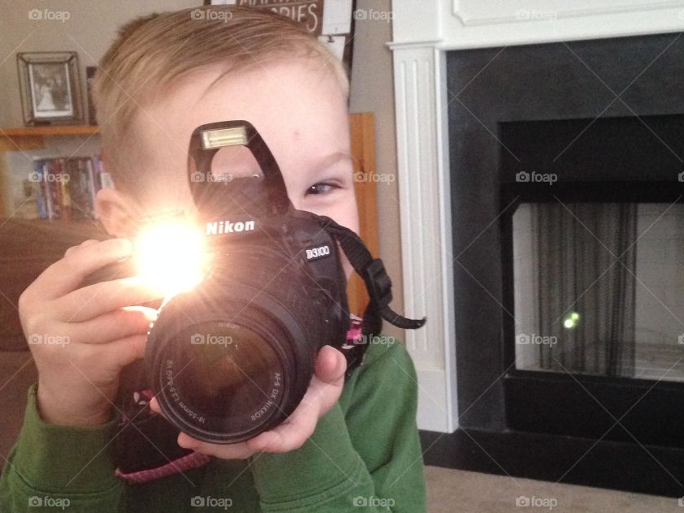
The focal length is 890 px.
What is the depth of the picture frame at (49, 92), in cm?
260.2
